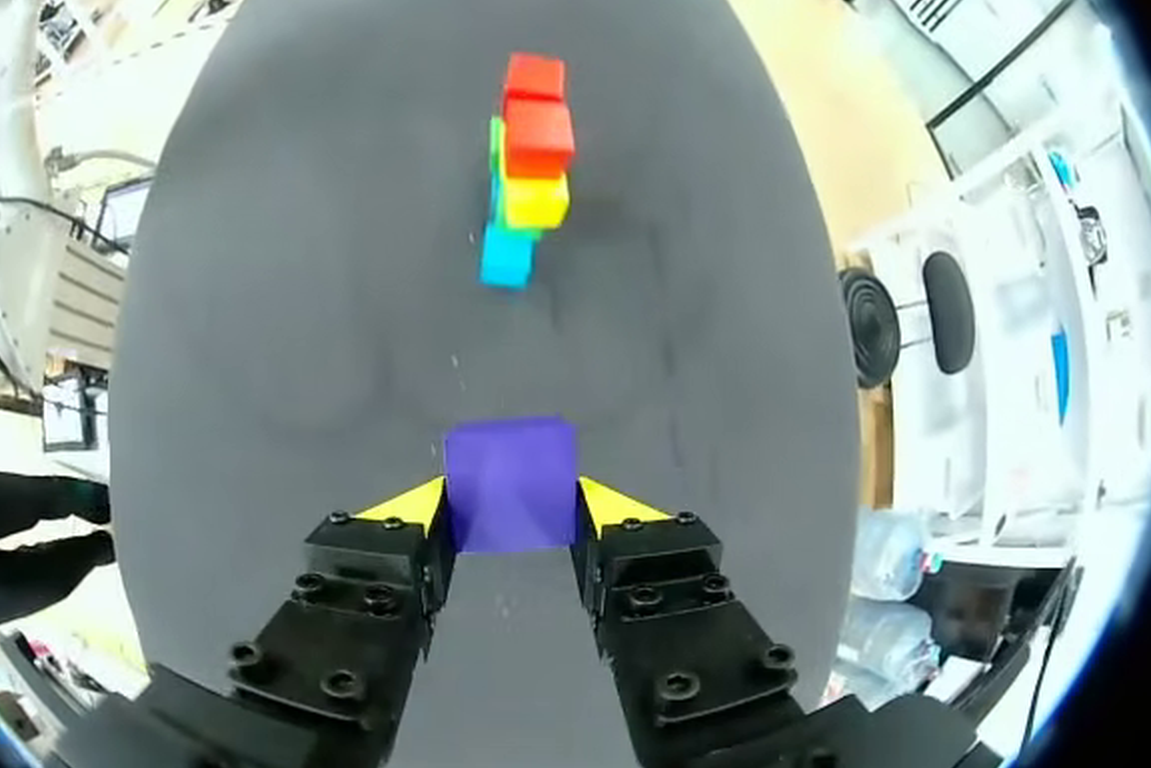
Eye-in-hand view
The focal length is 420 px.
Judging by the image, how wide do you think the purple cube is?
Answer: 0.034 m.
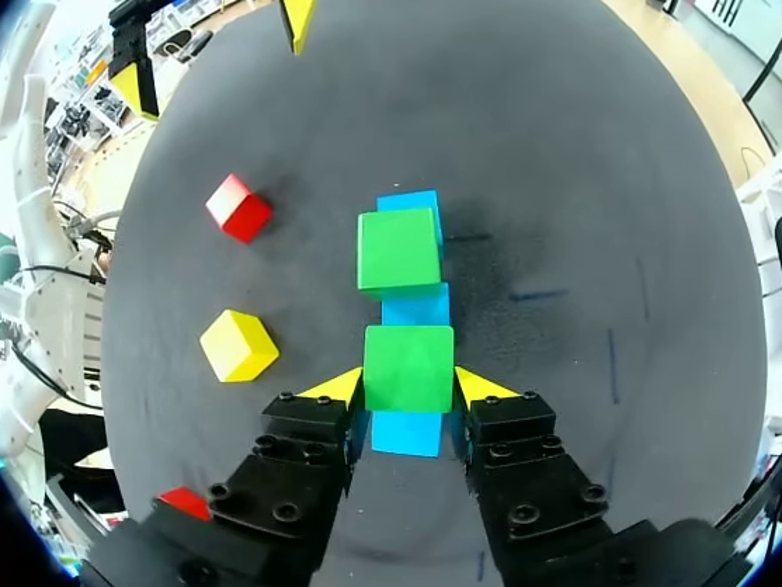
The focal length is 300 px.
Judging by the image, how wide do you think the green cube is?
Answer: 0.028 m.
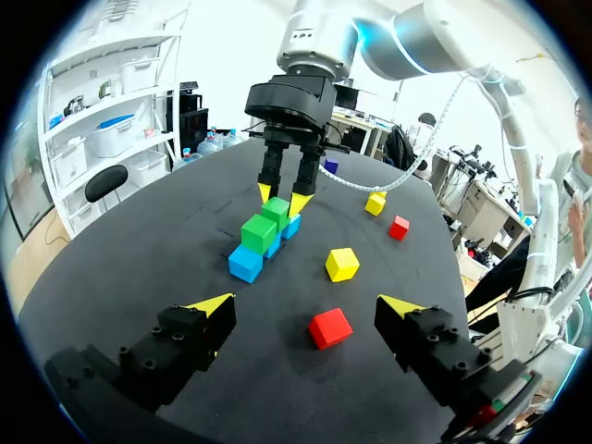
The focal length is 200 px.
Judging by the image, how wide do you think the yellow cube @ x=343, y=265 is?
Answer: 0.043 m.
